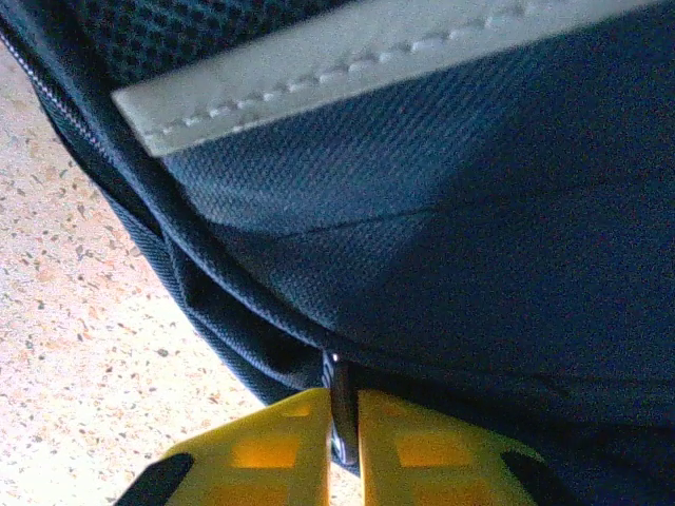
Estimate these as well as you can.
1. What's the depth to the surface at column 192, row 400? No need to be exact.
about 148 mm
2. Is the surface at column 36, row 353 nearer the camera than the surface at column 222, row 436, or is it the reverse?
the surface at column 222, row 436
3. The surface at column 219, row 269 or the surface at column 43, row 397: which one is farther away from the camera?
the surface at column 43, row 397
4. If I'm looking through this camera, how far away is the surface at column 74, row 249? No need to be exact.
about 136 mm
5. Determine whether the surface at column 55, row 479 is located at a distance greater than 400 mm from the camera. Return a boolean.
false
